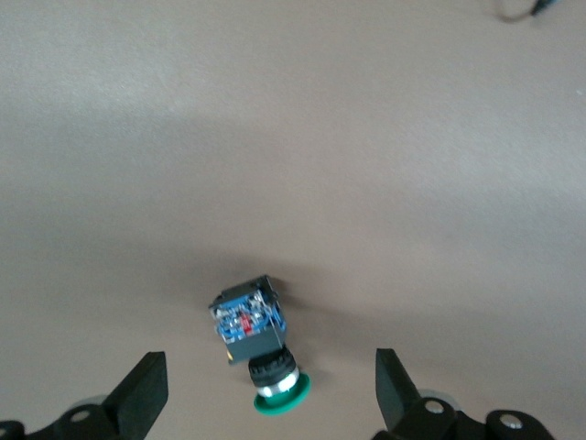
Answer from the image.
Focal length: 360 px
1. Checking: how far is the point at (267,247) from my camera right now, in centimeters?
Roughly 22.6cm
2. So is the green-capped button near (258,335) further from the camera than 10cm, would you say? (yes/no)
Yes
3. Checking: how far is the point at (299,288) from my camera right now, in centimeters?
Roughly 23.1cm
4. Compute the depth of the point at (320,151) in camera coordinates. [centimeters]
Roughly 21.2cm
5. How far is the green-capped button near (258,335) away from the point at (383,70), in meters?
Roughly 0.170m
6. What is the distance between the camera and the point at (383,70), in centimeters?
Roughly 20.1cm
